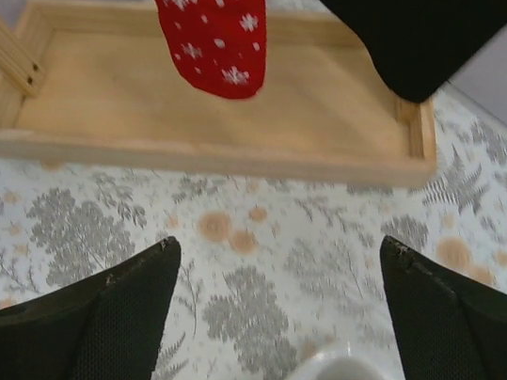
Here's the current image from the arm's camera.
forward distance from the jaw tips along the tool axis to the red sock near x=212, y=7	7.0 inches
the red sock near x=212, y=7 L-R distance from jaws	left 1.9 inches
